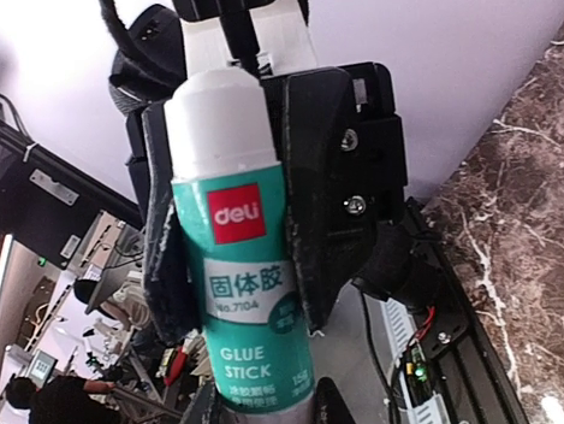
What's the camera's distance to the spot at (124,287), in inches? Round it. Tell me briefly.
47 inches from the camera.
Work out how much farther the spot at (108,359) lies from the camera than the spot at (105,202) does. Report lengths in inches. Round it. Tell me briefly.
103 inches.
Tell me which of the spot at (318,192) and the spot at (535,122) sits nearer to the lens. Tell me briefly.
Closer: the spot at (318,192)
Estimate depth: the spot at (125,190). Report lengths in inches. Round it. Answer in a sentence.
I'd estimate 27 inches.
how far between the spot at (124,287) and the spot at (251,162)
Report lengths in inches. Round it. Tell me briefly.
Best guess: 49 inches.
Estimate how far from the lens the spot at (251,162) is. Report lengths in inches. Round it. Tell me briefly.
Depth: 3 inches.
